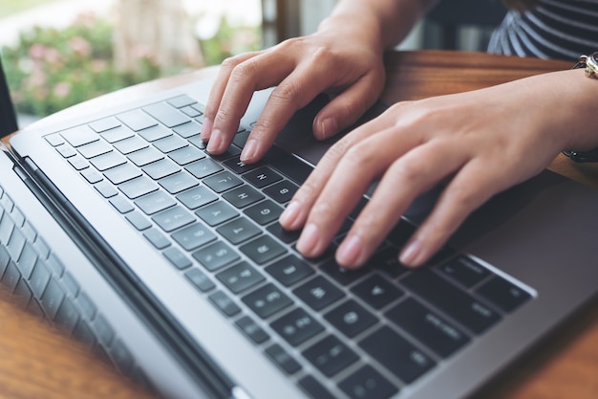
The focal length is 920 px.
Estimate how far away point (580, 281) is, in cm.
34.9
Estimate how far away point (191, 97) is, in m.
0.509
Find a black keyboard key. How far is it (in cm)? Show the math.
Position in the image: (451, 299)
Edge pixels: (408, 276), (493, 323)
Size in pixels = sqrt((493 - 408)^2 + (323 - 276)^2) = 97 px
Real size: about 3.6 cm
Depth = focal length * real size / size in pixels = 920 * 3.6 / 97 = 34.1 cm
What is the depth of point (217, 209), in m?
0.399
